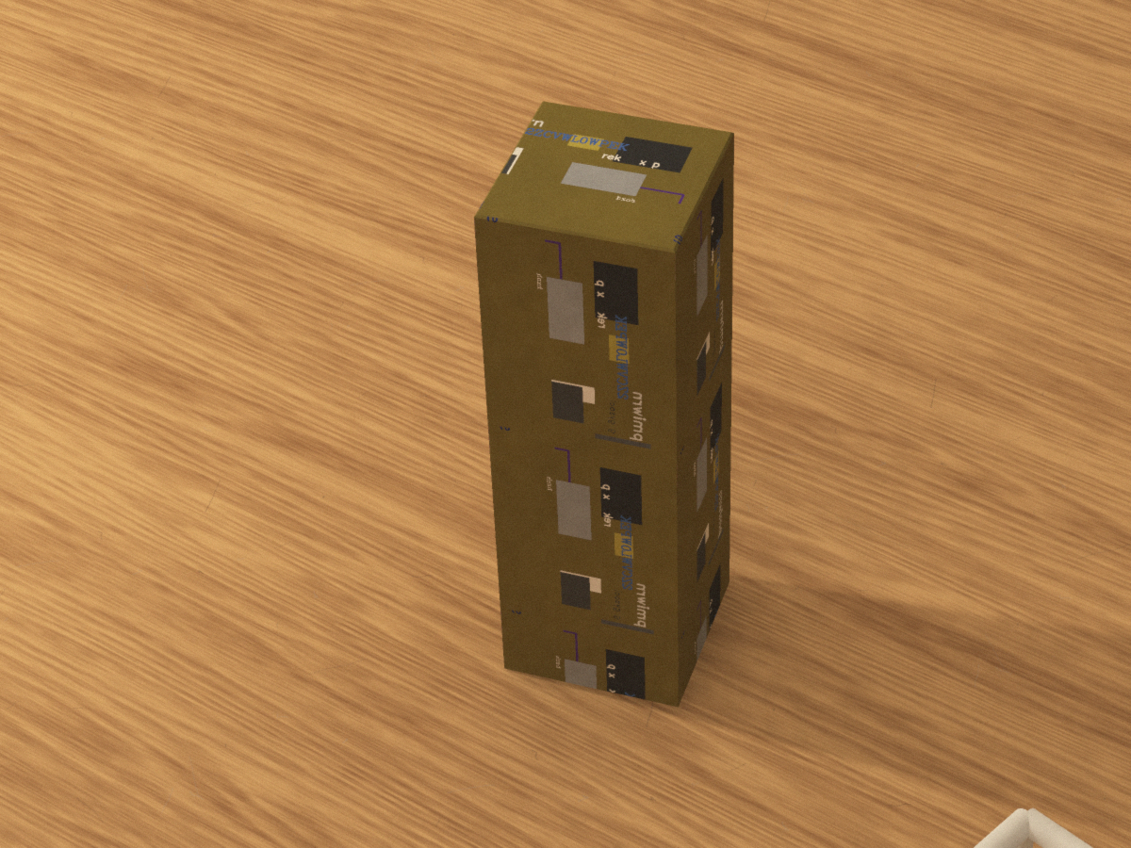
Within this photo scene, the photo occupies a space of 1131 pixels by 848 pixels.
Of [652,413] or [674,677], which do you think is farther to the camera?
[674,677]

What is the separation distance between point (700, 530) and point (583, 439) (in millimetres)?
74

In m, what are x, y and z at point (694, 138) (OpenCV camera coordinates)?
(0.042, -0.094, 0.892)

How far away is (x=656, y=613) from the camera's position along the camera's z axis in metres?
0.96

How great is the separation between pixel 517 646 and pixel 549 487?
0.08 m

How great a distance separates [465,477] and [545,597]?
12.5 cm

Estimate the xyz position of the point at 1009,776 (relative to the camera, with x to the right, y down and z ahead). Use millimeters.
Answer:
(157, 124, 955)

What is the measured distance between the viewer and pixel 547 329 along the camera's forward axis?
0.89 meters

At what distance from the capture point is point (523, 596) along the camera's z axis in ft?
3.19

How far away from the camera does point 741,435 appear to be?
109.6 centimetres

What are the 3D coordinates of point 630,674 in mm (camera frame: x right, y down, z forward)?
(23, 91, 981)

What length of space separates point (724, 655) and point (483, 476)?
13.7cm

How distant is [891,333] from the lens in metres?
1.14

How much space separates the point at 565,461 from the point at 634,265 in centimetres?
9.4

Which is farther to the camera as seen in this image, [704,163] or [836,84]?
[836,84]

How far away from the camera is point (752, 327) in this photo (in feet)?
3.77

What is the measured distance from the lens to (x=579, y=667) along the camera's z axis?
3.239ft

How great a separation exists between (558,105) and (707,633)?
218 mm

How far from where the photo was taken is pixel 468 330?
1152 mm

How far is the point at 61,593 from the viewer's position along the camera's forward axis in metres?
1.04

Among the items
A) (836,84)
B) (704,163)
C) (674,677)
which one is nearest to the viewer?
(704,163)

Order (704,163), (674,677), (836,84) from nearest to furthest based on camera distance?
(704,163) < (674,677) < (836,84)

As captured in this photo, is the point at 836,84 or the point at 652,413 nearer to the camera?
the point at 652,413
